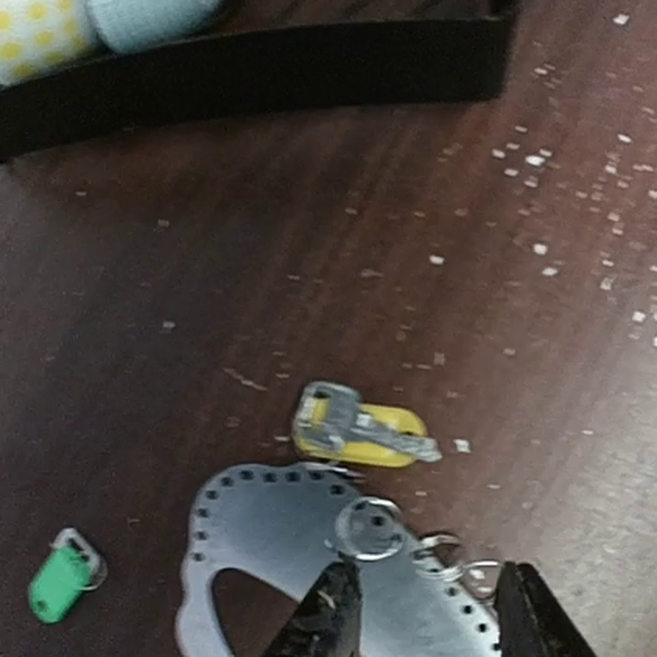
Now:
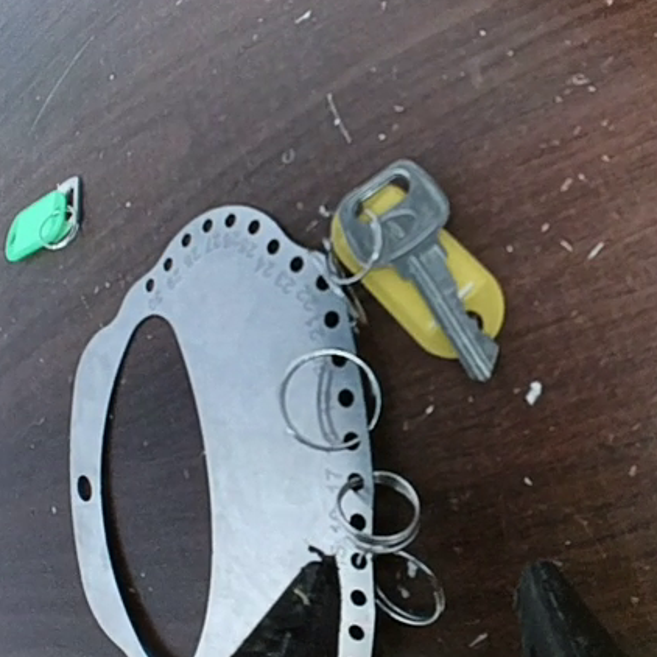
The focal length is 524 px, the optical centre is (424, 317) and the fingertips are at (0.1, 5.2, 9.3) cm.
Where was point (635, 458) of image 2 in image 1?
[533, 436]
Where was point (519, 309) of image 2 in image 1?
[425, 413]
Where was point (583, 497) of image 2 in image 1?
[524, 472]
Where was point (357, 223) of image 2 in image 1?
[312, 432]
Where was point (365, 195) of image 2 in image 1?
[305, 414]
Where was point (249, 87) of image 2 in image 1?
[166, 393]
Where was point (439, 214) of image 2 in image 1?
[352, 397]
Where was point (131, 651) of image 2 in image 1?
out of view
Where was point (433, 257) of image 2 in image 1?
[365, 420]
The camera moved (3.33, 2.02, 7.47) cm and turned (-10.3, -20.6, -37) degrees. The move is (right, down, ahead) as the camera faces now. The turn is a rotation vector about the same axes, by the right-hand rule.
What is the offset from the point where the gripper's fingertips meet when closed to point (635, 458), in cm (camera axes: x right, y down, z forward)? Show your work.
Match in image 1: (533, 436)
Lens distortion: too large to triangulate
Depth by eye ≈ 10.3 cm
Right of the camera ≈ 4.5 cm
Down from the camera ≈ 3.0 cm
From the fingertips = (right, down, depth) - fingertips = (4.5, 3.0, 10.3) - (0.1, 5.2, 9.3) = (4.4, -2.2, 1.0) cm
If I closed now, would that point be between the fingertips? no
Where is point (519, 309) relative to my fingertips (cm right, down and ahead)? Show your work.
Match in image 1: (425, 413)
Lens distortion: small
Without the rotation = (425, 413) rotated by (10.3, 20.6, 37) degrees = (575, 367)
Parallax in y = 367 - 309 = 58 px
Pixels from centre = 367 - 317 = 50 px
Depth = (focal length · move down - pixels from centre · move ahead) / parallax = (524 · 2.02 - 50 · 7.47) / 58 = (1058.48 - 373.5) / 58 = 684.98 / 58 = 11.8 cm
Right of the camera = (x - centre x) · depth / focal length = (519 - 424) · 11.8 / 524 = 2.1 cm
Down from the camera = (y - centre y) · depth / focal length = (309 - 317) · 11.8 / 524 = -0.2 cm
From the fingertips = (right, down, depth) - fingertips = (2.1, -0.2, 11.8) - (0.1, 5.2, 9.3) = (2.0, -5.4, 2.5) cm
If I closed now, would that point be between the fingertips? no
